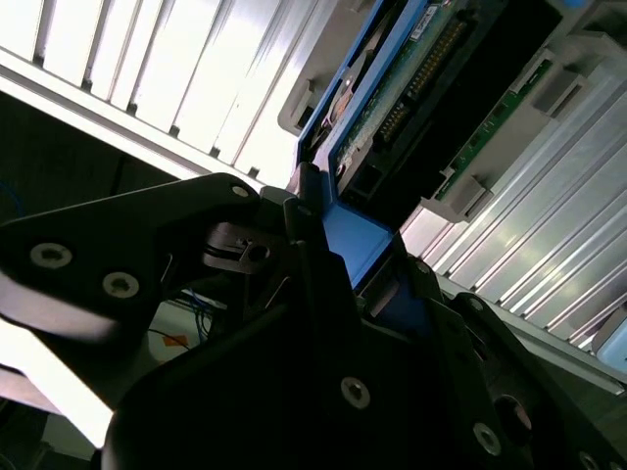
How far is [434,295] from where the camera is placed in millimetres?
114

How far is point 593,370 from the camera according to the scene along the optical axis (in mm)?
503

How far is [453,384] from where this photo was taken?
7.6 centimetres

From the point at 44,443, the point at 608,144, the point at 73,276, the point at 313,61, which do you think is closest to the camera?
the point at 73,276

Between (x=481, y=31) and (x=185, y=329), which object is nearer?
(x=481, y=31)

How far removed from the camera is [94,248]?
7.4 cm

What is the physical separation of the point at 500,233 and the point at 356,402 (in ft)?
1.267

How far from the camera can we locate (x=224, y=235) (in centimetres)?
10.9

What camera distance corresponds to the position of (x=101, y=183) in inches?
49.66

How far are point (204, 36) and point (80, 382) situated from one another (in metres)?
0.311

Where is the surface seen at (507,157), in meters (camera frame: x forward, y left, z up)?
(0.352, -0.178, 0.069)

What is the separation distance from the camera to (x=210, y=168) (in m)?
0.368

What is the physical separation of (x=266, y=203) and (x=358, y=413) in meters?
0.073

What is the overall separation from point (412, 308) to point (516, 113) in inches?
11.70

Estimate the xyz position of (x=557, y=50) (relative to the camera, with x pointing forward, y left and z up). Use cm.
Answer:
(30.5, -19.5, 14.6)

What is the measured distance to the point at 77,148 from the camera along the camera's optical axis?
3.934 feet

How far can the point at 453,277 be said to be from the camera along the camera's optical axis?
1.413 feet

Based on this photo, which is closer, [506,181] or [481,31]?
[481,31]

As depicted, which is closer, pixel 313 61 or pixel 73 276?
pixel 73 276

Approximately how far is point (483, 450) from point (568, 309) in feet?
1.570

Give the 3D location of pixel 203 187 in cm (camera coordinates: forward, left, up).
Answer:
(10.8, 3.0, 1.3)

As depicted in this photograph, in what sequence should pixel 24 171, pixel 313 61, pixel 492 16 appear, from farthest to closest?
pixel 24 171 → pixel 313 61 → pixel 492 16
